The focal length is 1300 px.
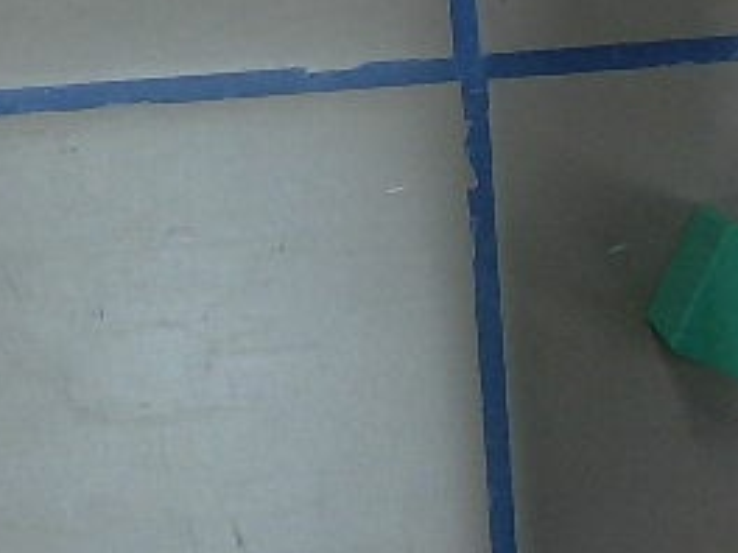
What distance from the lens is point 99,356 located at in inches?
20.30

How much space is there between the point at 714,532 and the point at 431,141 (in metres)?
0.192

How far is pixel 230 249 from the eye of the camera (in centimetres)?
50.6

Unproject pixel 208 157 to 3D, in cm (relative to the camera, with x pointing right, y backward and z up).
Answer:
(-6.2, -49.9, 4.6)

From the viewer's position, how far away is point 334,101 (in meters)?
0.493

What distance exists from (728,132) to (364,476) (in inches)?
7.69

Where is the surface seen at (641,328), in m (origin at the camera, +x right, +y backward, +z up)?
(0.106, -0.510, -0.020)

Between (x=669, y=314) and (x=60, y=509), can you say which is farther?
(x=60, y=509)

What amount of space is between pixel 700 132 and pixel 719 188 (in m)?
0.023

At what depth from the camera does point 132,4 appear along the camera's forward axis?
487 mm

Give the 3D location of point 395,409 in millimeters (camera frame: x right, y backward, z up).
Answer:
(10, -518, -52)

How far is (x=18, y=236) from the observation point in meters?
0.506

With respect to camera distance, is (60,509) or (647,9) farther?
(60,509)

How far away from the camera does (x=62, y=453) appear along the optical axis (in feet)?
1.719

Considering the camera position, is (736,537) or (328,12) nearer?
(328,12)

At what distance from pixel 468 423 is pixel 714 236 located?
0.125m

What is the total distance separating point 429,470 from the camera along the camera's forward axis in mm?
523

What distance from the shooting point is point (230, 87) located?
0.493 meters

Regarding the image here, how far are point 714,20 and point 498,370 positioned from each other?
158mm

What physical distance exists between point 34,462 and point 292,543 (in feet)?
0.353

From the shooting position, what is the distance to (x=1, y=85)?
494mm
